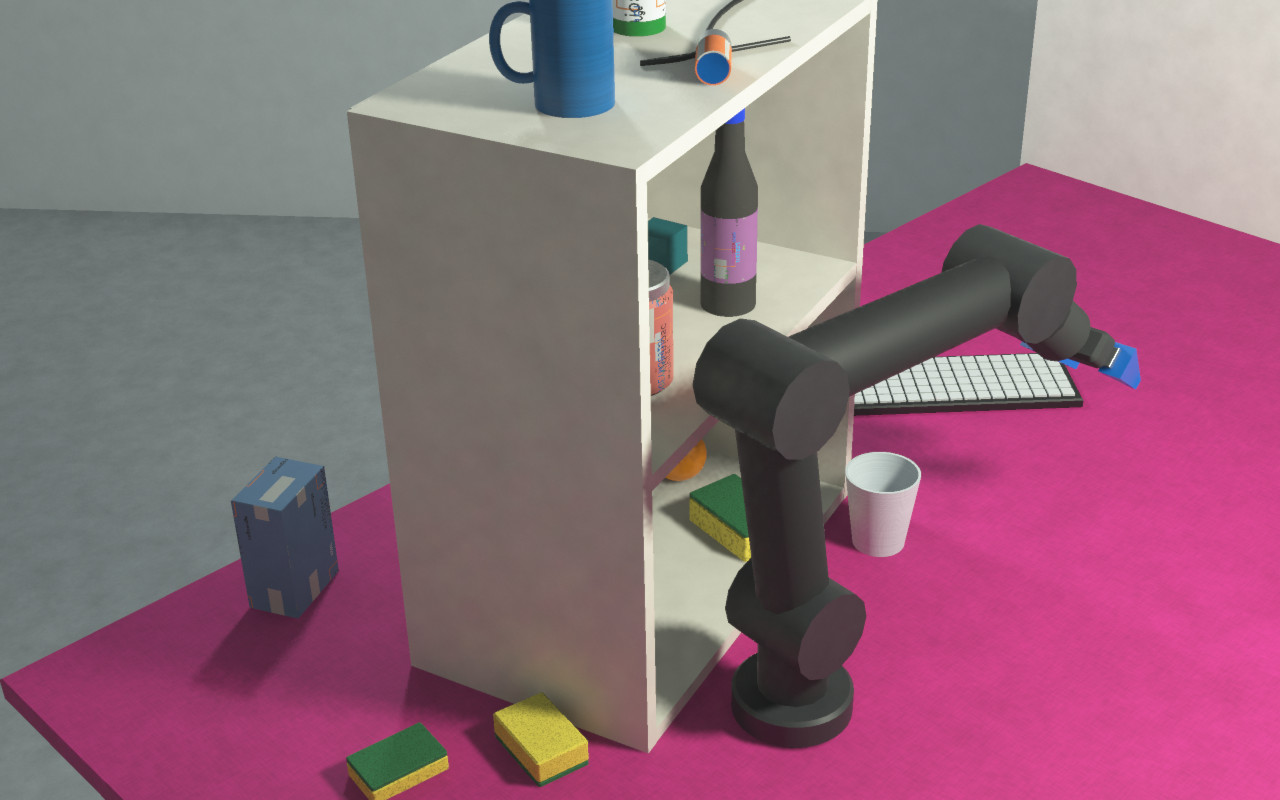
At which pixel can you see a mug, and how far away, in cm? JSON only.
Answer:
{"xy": [564, 55], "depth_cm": 141.6}

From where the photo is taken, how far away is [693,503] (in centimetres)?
196.6

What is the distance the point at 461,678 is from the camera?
176.5 cm

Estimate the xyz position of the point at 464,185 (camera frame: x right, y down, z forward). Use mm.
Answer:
(-153, -187, 1441)

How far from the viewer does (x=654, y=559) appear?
192.4 centimetres

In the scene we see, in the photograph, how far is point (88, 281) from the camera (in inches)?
176.85

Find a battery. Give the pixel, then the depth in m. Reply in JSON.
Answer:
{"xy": [713, 57], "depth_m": 1.493}

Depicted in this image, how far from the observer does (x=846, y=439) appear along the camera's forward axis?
2006 millimetres

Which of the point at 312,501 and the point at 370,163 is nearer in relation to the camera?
the point at 370,163

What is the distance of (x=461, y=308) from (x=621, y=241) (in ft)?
0.66

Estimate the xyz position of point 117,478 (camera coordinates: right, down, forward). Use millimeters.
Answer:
(-1155, 174, 3661)

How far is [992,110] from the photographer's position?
4.45 metres

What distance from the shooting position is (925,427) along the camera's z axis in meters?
2.19

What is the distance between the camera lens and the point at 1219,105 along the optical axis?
8.613 feet

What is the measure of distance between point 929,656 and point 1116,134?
1.32m

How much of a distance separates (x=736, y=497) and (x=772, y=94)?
0.47 m

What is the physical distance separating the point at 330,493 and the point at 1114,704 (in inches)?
86.95

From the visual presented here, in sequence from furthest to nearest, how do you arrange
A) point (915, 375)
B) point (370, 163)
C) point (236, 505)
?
point (915, 375), point (236, 505), point (370, 163)

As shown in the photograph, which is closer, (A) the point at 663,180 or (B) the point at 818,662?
(B) the point at 818,662
